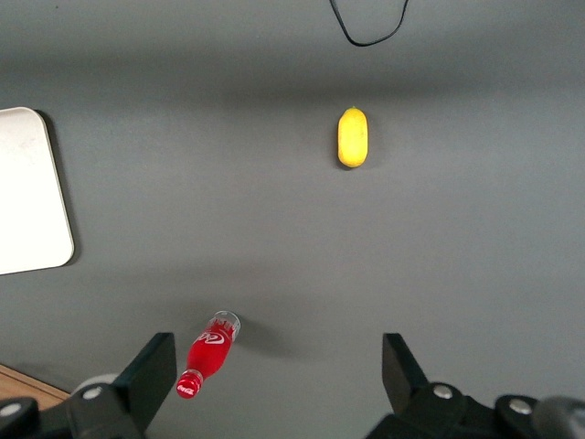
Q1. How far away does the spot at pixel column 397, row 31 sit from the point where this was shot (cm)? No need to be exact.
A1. about 53cm

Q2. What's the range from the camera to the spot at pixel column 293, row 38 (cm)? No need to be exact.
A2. about 54cm

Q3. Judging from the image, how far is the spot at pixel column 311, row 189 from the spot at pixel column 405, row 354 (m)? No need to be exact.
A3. about 0.46m

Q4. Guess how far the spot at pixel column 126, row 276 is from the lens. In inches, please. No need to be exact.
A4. about 24in

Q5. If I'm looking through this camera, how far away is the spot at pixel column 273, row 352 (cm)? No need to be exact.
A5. about 62cm

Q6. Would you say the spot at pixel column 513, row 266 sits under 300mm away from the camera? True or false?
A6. false

